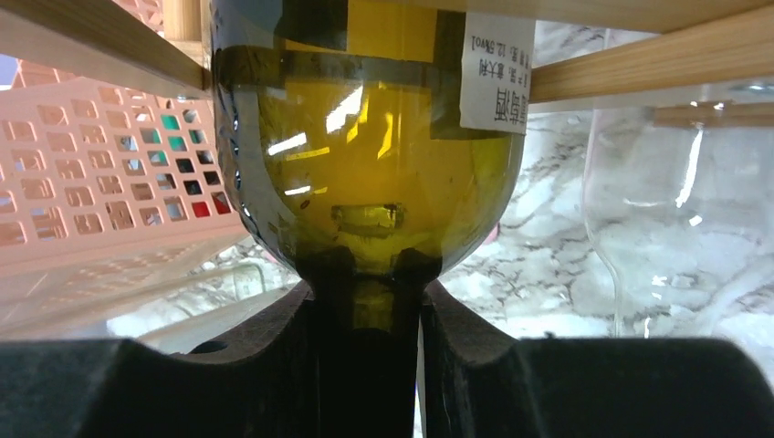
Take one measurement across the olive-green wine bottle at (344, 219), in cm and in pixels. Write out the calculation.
Physical size ≈ 6.8 cm
Edges: (242, 219), (497, 219)
Size in the image = 497 - 242 = 255 px
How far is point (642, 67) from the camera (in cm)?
8.5
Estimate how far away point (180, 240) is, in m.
0.310
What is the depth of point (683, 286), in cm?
19.5
